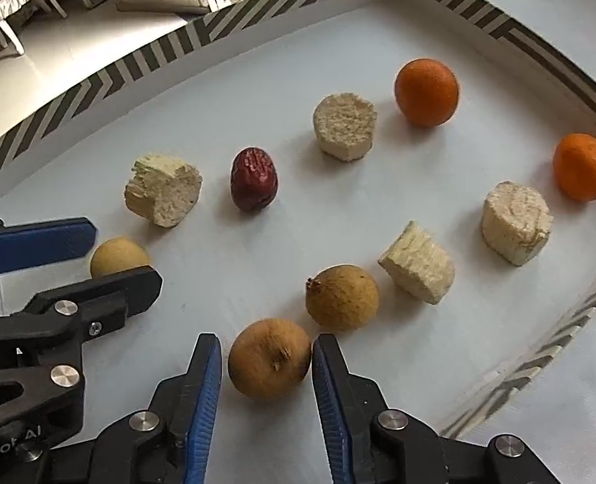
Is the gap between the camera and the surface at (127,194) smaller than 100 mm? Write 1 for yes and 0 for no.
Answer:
0
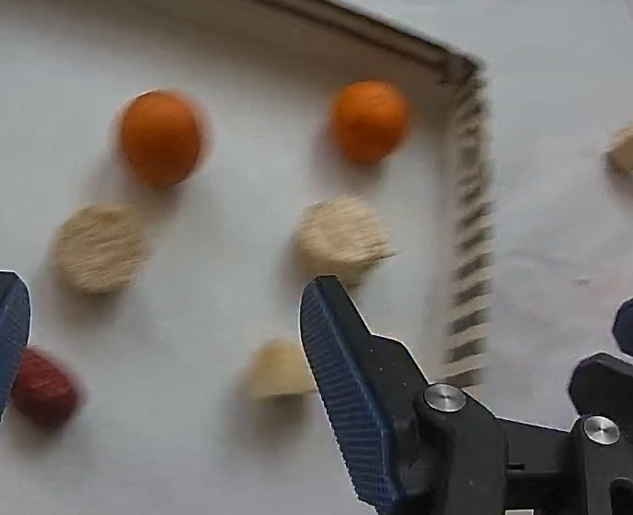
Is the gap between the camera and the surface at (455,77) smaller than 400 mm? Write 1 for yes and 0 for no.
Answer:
1
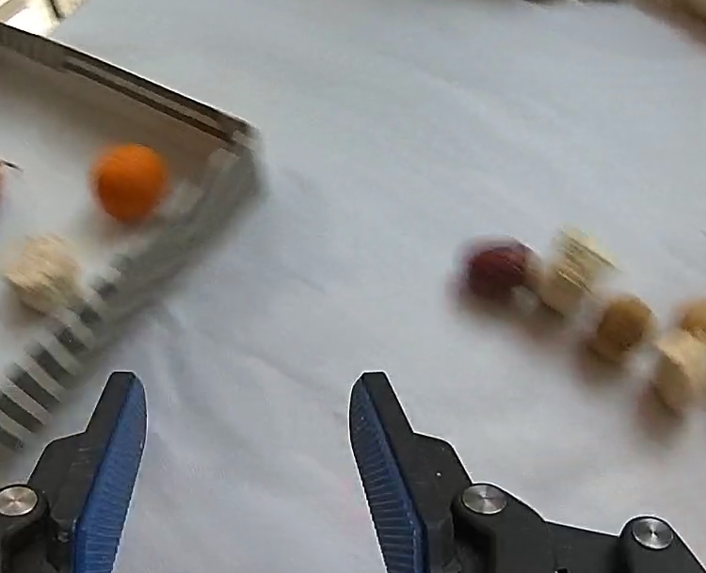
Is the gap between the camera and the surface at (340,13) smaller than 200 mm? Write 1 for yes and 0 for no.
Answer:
0
